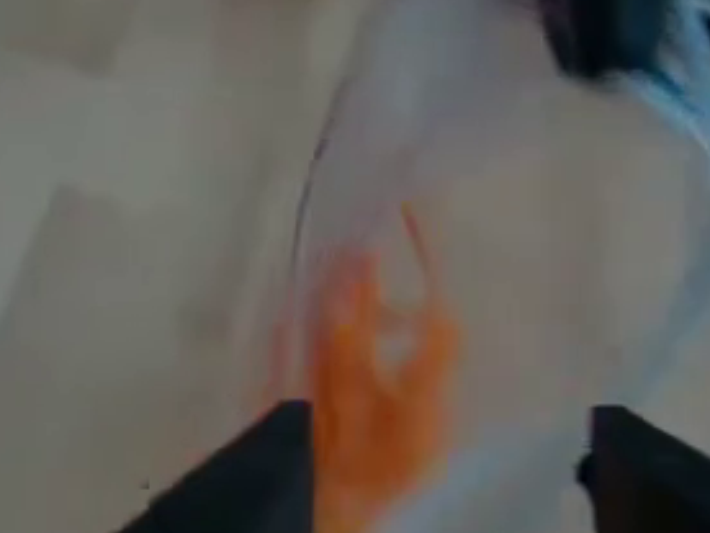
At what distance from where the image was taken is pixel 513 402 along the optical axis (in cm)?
35.8

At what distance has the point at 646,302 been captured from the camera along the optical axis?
405 mm

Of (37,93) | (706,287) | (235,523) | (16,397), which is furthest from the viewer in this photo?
(706,287)

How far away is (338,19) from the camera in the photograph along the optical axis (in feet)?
1.47

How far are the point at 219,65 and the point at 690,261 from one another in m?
0.26

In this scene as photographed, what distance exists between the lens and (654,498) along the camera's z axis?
79 mm

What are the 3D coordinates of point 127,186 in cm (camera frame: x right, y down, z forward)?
(-9.8, -3.4, 36.1)

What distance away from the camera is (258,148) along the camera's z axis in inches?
15.39

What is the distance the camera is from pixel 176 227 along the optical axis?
358 mm

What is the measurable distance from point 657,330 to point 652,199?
0.08m

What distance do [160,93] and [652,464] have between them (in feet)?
1.14

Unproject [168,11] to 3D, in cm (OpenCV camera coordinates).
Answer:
(-9.3, -12.6, 41.8)

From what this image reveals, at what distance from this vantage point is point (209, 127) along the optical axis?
1.277 ft

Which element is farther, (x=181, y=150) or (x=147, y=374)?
(x=181, y=150)

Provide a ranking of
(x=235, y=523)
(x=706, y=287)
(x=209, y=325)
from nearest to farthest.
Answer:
(x=235, y=523)
(x=209, y=325)
(x=706, y=287)

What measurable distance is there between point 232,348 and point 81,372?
5.9 centimetres

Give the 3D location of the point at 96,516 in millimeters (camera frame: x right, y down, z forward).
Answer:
(-91, 88, 290)

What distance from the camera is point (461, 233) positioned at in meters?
0.40

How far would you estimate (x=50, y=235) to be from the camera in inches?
13.38

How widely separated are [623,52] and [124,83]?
0.30 metres

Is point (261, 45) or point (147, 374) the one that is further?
point (261, 45)

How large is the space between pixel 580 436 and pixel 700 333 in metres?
0.10

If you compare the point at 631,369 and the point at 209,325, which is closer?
the point at 209,325
